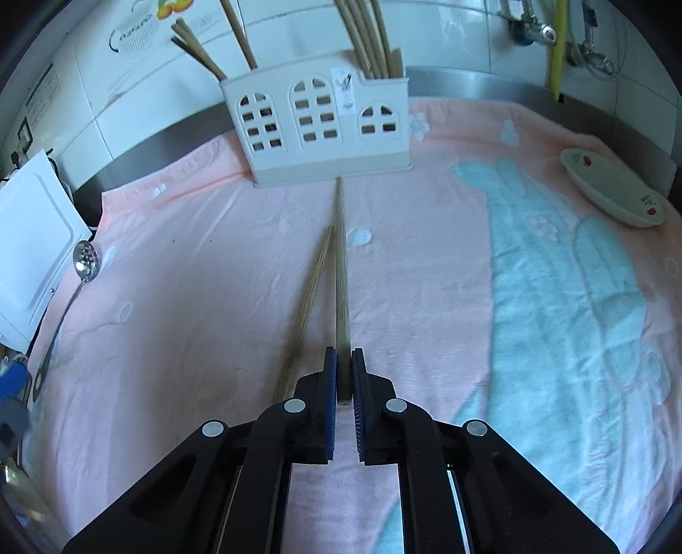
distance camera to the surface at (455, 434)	2.7 inches
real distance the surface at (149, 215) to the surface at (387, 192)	13.7 inches
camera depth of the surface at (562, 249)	6.4 inches
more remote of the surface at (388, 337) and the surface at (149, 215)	The surface at (149, 215)
